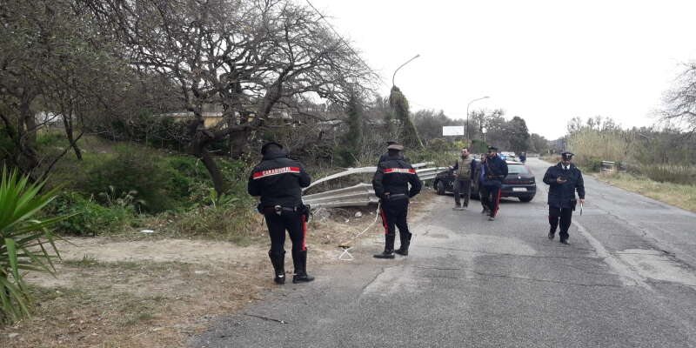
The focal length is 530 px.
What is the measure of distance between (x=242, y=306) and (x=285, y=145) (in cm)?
1567

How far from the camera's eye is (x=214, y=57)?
1834 cm

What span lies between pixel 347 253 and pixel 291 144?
1365 centimetres

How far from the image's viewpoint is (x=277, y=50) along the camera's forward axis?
19.4 metres

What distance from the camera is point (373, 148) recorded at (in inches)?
781

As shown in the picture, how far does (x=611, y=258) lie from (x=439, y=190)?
445 inches

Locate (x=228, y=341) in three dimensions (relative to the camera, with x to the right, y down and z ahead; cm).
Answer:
(-95, 133, 420)

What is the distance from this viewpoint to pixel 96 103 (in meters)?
8.80

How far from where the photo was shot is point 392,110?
86.7 feet

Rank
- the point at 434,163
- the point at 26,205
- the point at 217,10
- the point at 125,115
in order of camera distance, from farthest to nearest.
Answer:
the point at 434,163, the point at 125,115, the point at 217,10, the point at 26,205

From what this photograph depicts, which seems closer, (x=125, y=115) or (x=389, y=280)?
(x=389, y=280)

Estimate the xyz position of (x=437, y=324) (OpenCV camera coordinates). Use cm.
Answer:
(79, 133, 469)

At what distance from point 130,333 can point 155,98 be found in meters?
10.6

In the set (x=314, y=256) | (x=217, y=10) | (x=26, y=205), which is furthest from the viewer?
(x=217, y=10)

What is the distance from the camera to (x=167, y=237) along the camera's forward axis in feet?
28.2

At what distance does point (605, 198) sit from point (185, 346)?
19.8 metres

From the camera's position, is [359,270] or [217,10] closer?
[359,270]

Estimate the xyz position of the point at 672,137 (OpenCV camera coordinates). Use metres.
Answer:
(21.78, -2.48, 35.56)

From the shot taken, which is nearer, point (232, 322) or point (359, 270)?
point (232, 322)

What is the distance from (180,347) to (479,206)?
12476 mm

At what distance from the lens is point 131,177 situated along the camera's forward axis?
13.9 metres

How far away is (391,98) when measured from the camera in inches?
1101

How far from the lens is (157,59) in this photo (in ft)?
34.9
